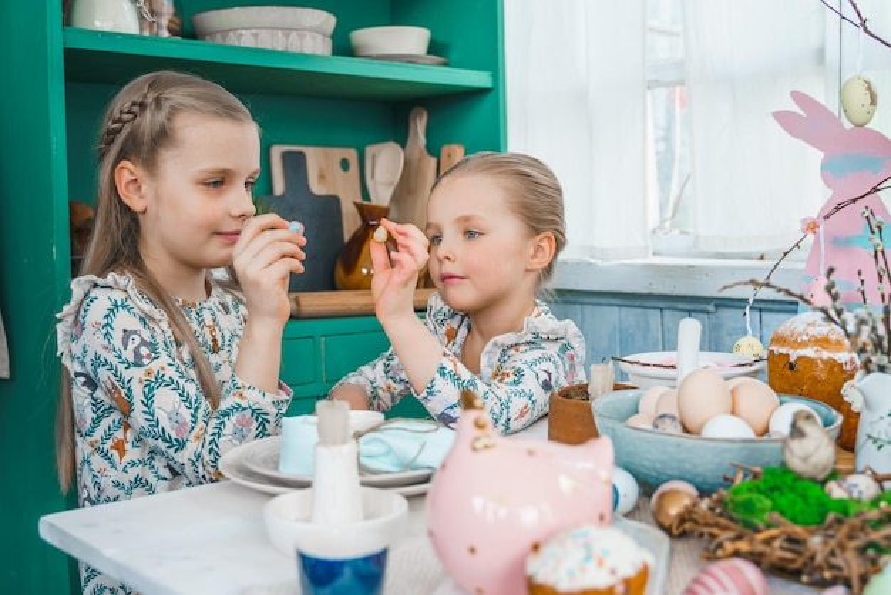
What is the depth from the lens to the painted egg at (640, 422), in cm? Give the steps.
Edges: (627, 419), (653, 423)
Real size across the view ≈ 2.5 cm
Size in the image = √((653 − 627)² + (423 − 419)²) = 26 px
Focal length ≈ 990 px
Distance = focal length × real size ÷ size in the image = 990 × 2.5 ÷ 26 = 95.2 cm
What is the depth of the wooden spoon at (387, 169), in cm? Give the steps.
Edges: (384, 142), (384, 205)
Real size across the view ≈ 19.0 cm
Size in the image = 205 − 142 = 63 px
Distance = focal length × real size ÷ size in the image = 990 × 19.0 ÷ 63 = 298.6 cm
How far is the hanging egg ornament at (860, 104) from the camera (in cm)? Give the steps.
Edges: (858, 74), (858, 126)
Real size across the view ≈ 7.0 cm
Size in the image = 126 − 74 = 52 px
Distance = focal length × real size ÷ size in the image = 990 × 7.0 ÷ 52 = 133.3 cm
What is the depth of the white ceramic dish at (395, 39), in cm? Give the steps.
Edges: (349, 41), (430, 39)
Real size across the view ≈ 22.1 cm
Size in the image = √((430 − 349)² + (41 − 39)²) = 81 px
Distance = focal length × real size ÷ size in the image = 990 × 22.1 ÷ 81 = 270.1 cm
